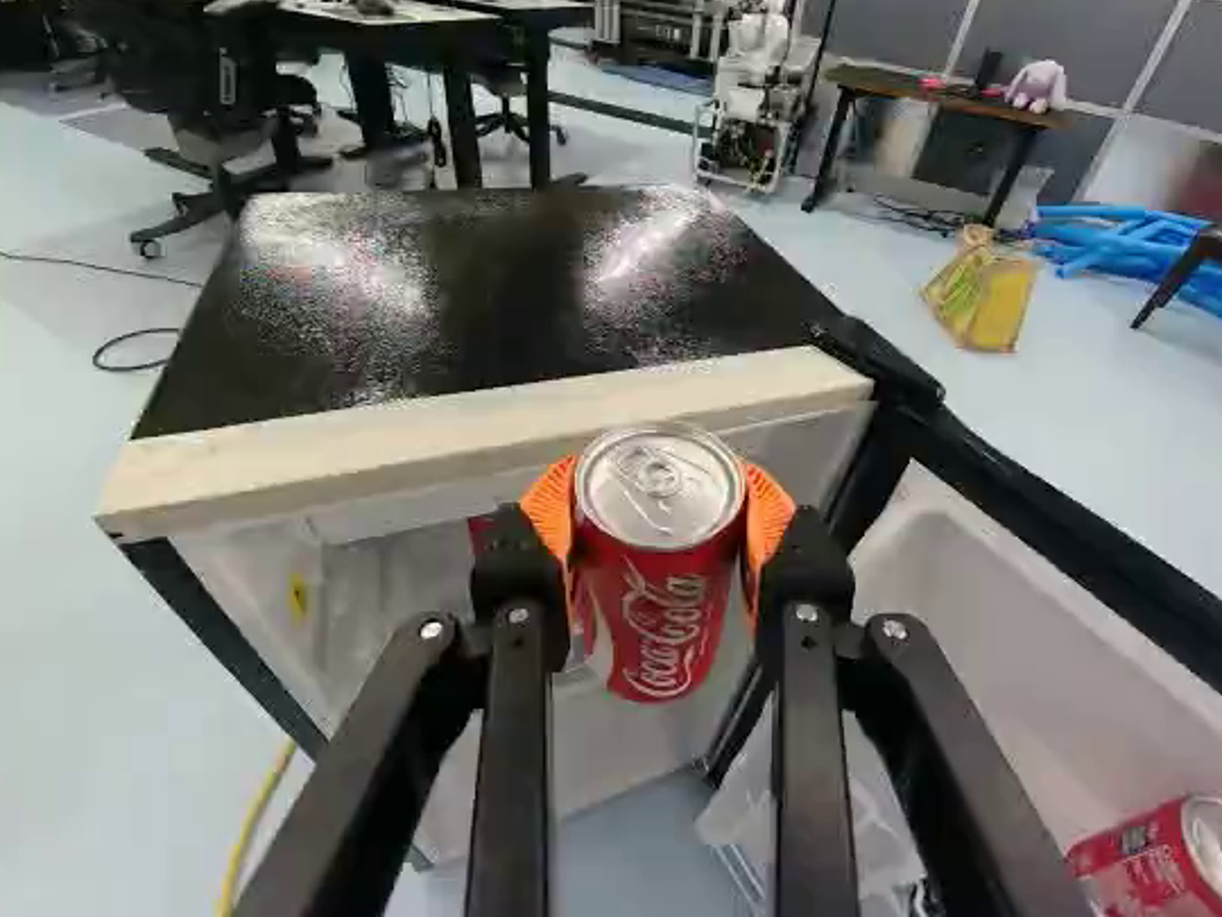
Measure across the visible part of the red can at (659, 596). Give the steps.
Actual span: about 9.0 cm
Opposite edges: (659, 426), (659, 698)
Apparent span = 698 - 426 = 272 px
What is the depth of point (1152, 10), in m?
2.369
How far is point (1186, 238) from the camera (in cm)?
257.0
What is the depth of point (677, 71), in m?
5.396
